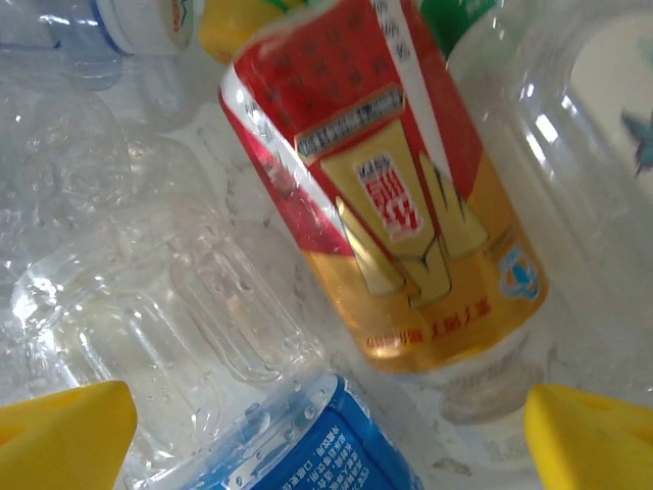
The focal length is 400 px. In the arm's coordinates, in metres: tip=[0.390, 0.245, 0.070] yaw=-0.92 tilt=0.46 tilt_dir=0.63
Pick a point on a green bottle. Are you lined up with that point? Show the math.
Green bottle: at (450, 17)
Going straight down, the gripper lands at: (328, 348)
Error right in the image ≈ 0.035 m
Error up in the image ≈ 0.104 m
Image right, in the arm's axes = (cos(yaw), sin(yaw)) = (cos(-0.92), sin(-0.92)) = (0.606, -0.796)
Image up, in the arm's axes = (-sin(yaw), cos(yaw)) = (0.796, 0.606)
Move = error right × image right + error up × image up = 0.035 × (0.606, -0.796) + 0.104 × (0.796, 0.606) = (0.104, 0.035) m
Goal = tip + move = (0.390, 0.245) + (0.104, 0.035) = (0.494, 0.280) m
Length of the move = √(0.104² + 0.035²) = 0.110 m
Lined up (within 0.02 m)? 0.110 ≥ 0.02, so no
